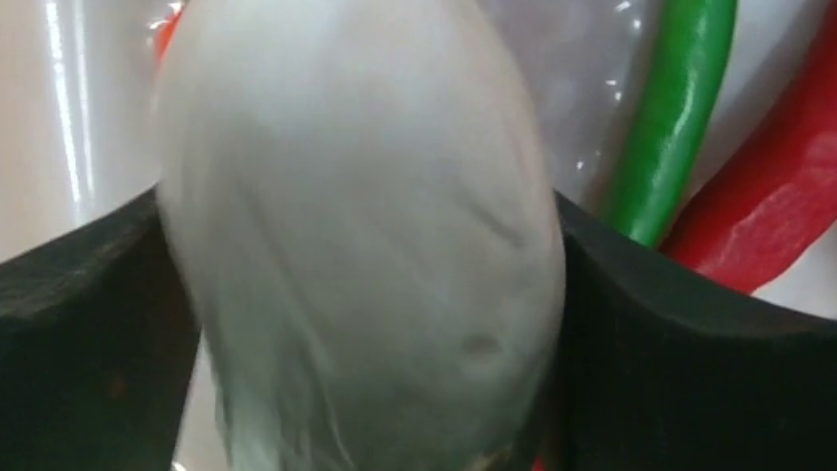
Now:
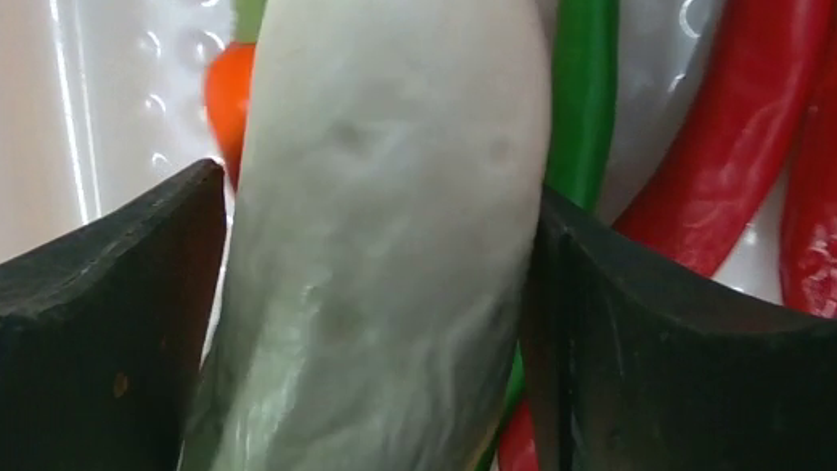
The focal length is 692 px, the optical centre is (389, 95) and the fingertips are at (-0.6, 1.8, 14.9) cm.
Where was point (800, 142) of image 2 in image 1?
out of view
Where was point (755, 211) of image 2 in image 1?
out of view
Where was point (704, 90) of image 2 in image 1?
[825, 49]
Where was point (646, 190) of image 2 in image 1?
[750, 143]
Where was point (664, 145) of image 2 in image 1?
[777, 89]
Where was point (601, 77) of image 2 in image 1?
[718, 33]
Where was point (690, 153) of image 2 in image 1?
[806, 114]
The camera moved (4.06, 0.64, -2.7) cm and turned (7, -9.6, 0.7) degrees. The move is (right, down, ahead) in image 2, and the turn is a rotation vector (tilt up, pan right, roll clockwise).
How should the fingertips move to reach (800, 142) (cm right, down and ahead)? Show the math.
Match in image 1: out of view, so can't triangulate
Estimated depth ≈ 13.9 cm
Right of the camera = (x - centre x) × depth / focal length = (800 - 389) × 13.9 / 692 = 8.3 cm
Down from the camera = (y - centre y) × depth / focal length = (142 - 95) × 13.9 / 692 = 0.9 cm
From the fingertips = (right, down, depth) - fingertips = (8.3, 0.9, 13.9) - (-0.6, 1.8, 14.9) = (8.9, -0.9, -1.0) cm
Between the fingers? no
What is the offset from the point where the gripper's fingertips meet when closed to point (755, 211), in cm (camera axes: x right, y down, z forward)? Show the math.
Match in image 1: out of view, so can't triangulate
Estimated depth ≈ 14.4 cm
Right of the camera = (x - centre x) × depth / focal length = (755 - 389) × 14.4 / 692 = 7.6 cm
Down from the camera = (y - centre y) × depth / focal length = (211 - 95) × 14.4 / 692 = 2.4 cm
From the fingertips = (right, down, depth) - fingertips = (7.6, 2.4, 14.4) - (-0.6, 1.8, 14.9) = (8.2, 0.6, -0.5) cm
Between the fingers? no
